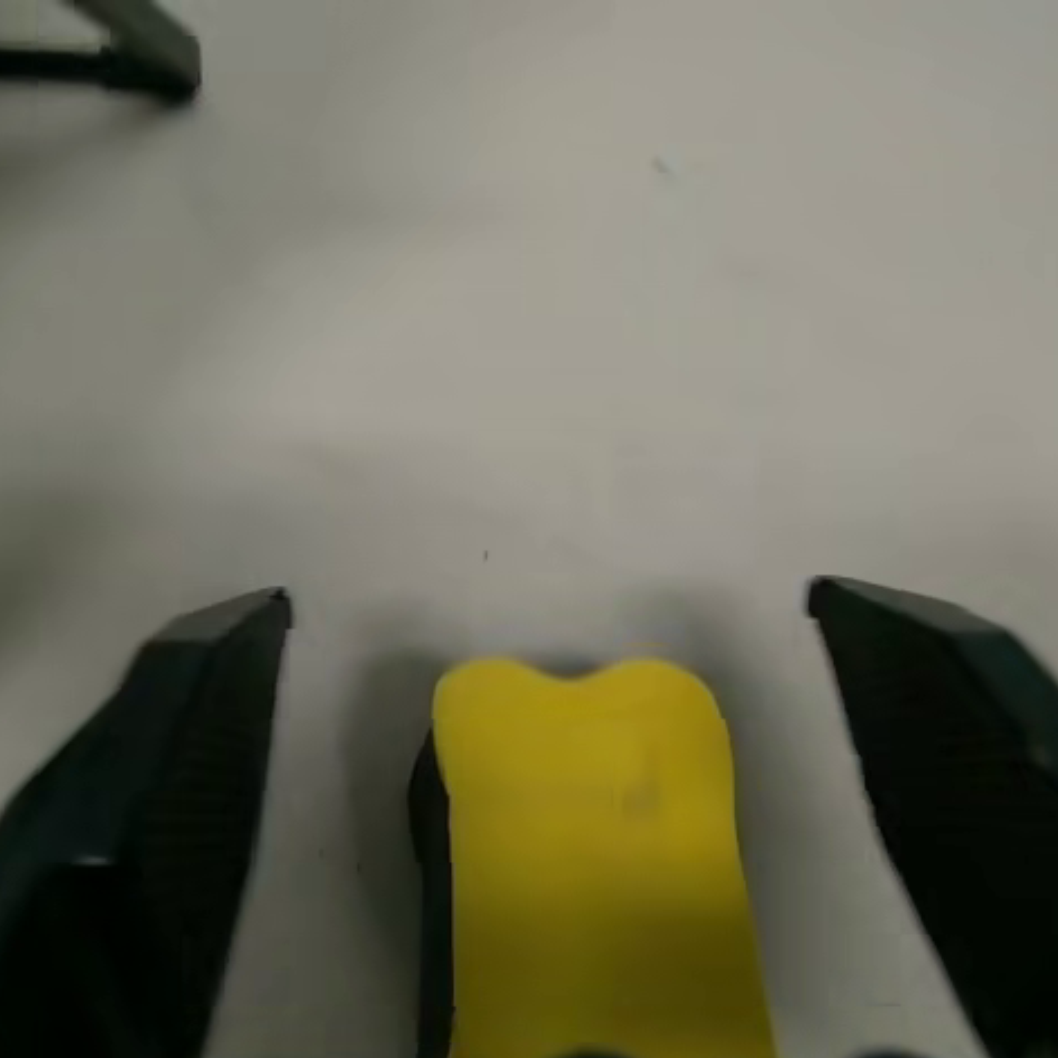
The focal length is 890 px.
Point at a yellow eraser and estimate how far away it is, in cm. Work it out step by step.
Pixel: (587, 843)
Endpoints: (423, 875), (742, 862)
Size in the image = √((742 − 423)² + (875 − 862)²) = 319 px
Real size ≈ 3.6 cm
Distance = focal length × real size ÷ size in the image = 890 × 3.6 ÷ 319 = 10.0 cm
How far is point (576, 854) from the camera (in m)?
0.097
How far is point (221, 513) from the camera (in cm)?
13.6
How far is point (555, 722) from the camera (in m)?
0.104
